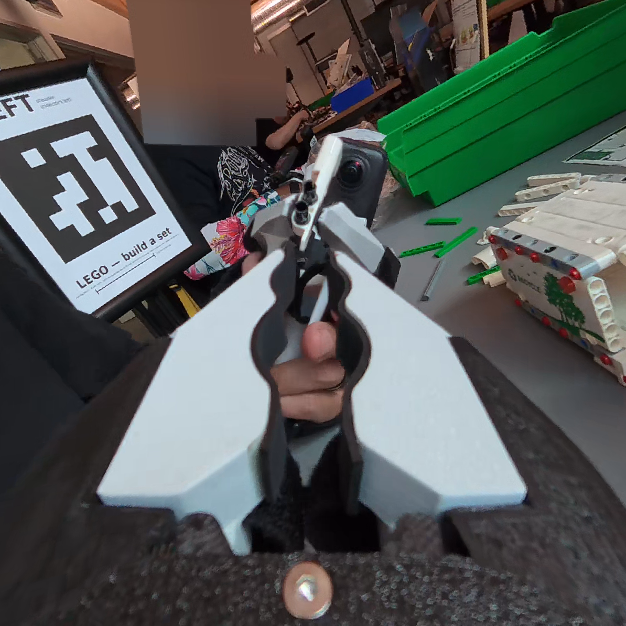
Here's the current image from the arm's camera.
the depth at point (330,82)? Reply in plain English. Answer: Roughly 3094 mm.
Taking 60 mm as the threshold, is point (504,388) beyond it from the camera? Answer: Yes
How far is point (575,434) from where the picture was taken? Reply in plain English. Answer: The camera is 190 mm from point (575,434).
